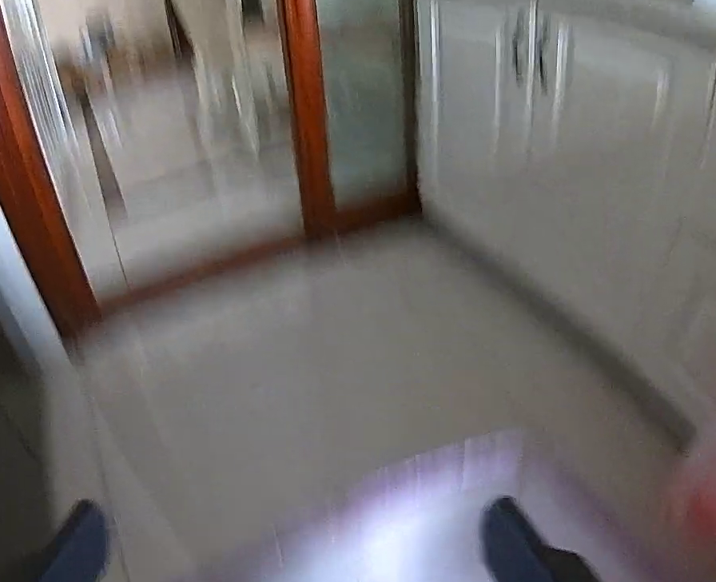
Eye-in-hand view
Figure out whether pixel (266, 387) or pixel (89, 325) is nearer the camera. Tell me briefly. It looks like pixel (266, 387) is nearer.
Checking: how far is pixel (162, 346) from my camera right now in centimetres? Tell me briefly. That's 112 centimeters.
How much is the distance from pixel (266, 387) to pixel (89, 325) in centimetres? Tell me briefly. Around 59 centimeters, point to point.
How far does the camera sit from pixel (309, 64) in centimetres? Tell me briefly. Looks like 120 centimeters.
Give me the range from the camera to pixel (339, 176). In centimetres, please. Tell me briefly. 147 centimeters from the camera.
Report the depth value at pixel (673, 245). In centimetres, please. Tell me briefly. About 74 centimeters from the camera.
